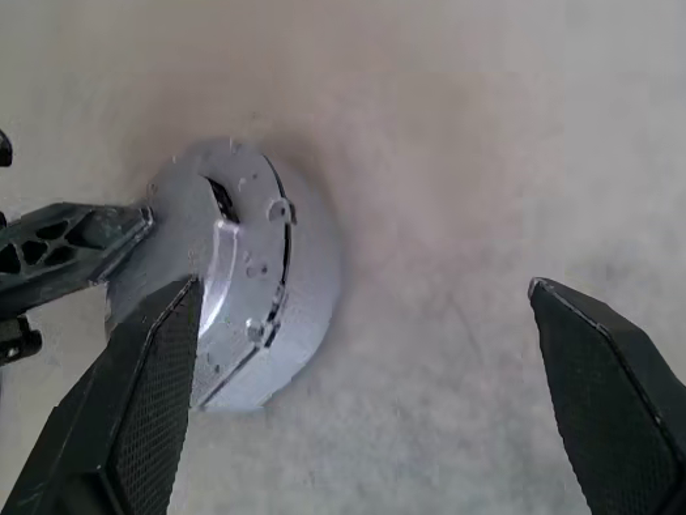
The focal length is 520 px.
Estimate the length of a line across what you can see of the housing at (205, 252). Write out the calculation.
Physical size ≈ 7.8 cm
Endpoints: (147, 199), (314, 352)
Apparent size = √((314 − 147)² + (352 − 199)²) = 226 px
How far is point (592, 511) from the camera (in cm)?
7.6
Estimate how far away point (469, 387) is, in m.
0.142
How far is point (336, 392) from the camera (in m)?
0.166
